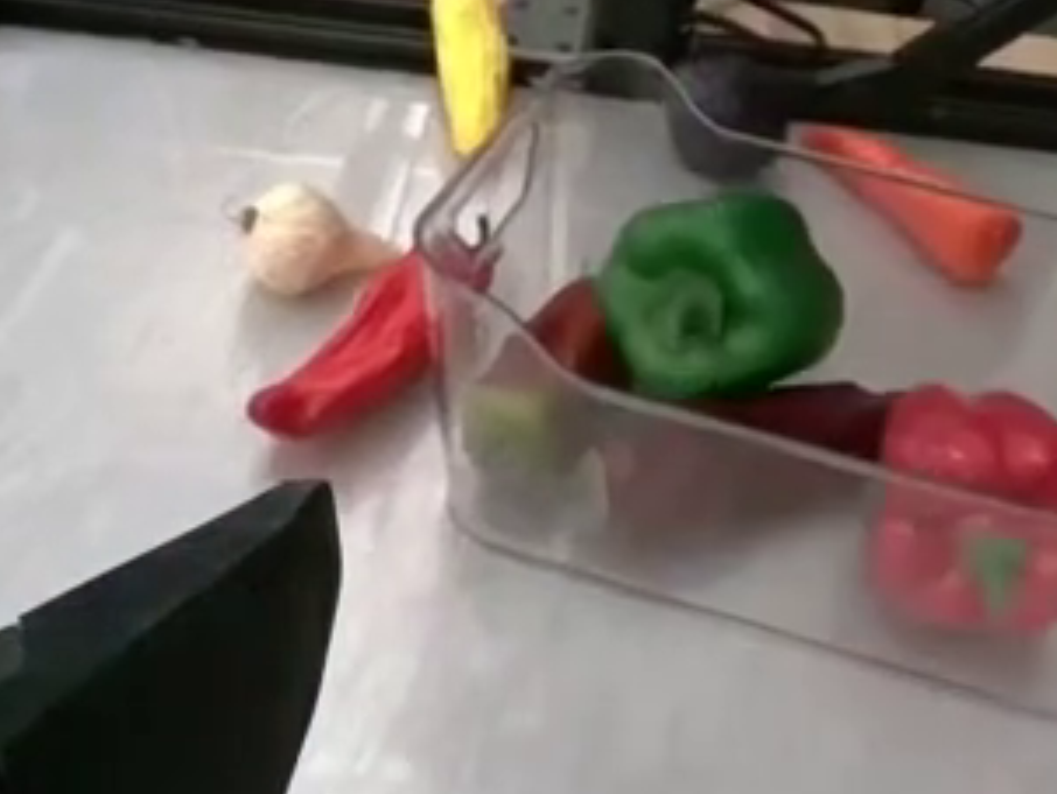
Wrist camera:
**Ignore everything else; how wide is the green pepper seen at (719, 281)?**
7.8 cm.

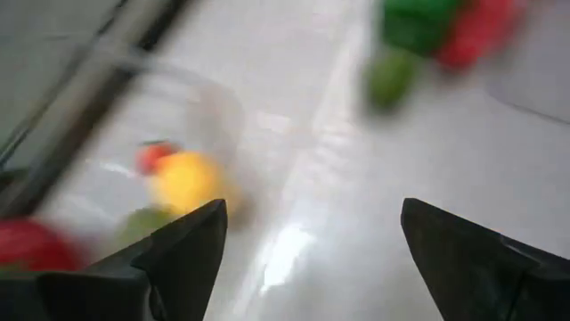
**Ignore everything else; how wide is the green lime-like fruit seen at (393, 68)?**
3.8 cm.

